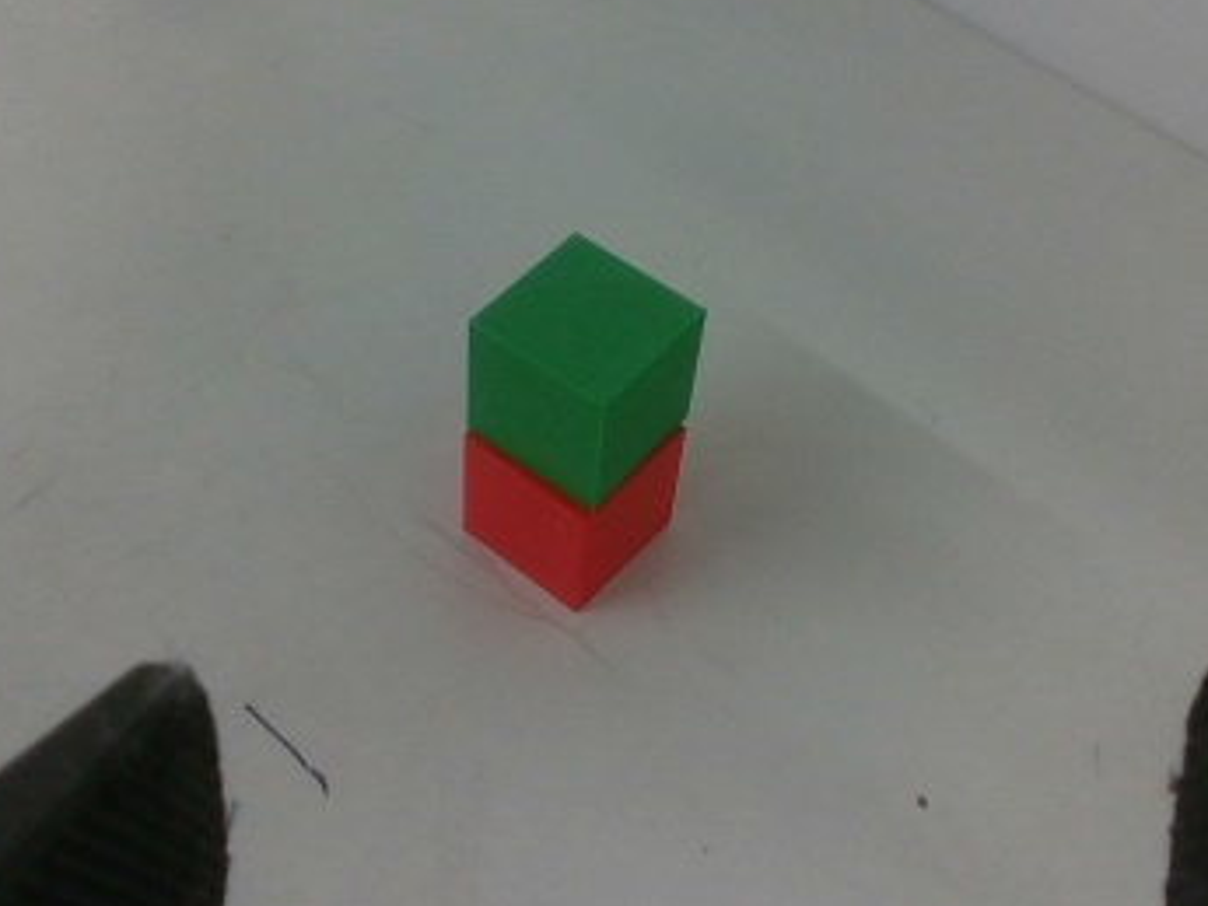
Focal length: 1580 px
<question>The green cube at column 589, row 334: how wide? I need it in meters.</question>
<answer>0.07</answer>
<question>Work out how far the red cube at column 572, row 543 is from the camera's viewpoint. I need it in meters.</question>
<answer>0.49</answer>
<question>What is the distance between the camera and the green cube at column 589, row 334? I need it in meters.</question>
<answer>0.45</answer>
